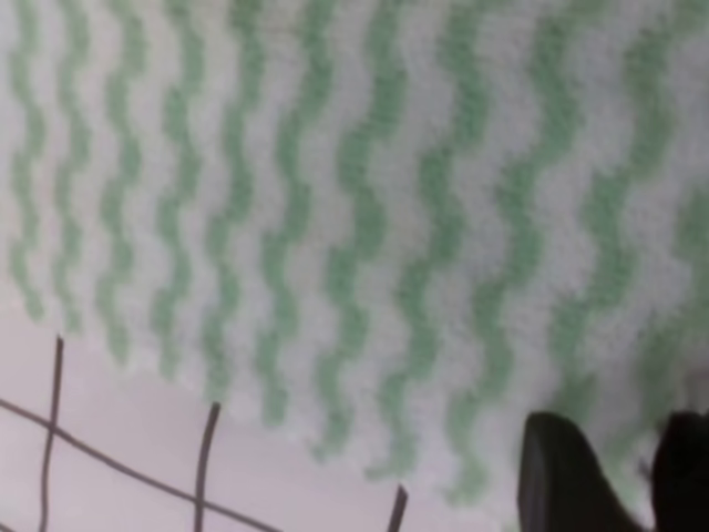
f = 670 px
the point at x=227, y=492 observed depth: 18 cm
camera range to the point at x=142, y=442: 19 cm
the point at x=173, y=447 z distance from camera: 19 cm
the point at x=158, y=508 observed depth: 20 cm
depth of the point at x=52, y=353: 19 cm
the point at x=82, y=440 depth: 20 cm
